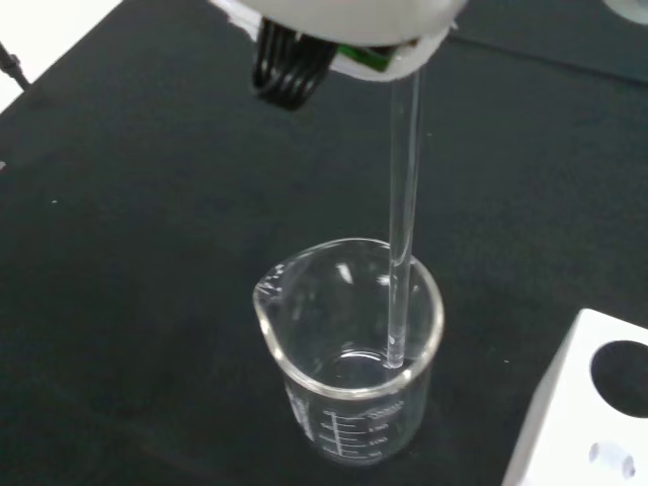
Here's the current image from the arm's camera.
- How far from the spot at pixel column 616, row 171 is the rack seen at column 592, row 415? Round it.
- 0.22 metres
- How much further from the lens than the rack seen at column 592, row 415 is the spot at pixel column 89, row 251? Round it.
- 0.17 metres
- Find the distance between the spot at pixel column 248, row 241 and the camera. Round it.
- 0.38 metres
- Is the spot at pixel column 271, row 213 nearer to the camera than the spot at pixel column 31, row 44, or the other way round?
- the spot at pixel column 271, row 213
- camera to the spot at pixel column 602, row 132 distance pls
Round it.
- 0.41 metres
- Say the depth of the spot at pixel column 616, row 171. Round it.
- 0.39 metres
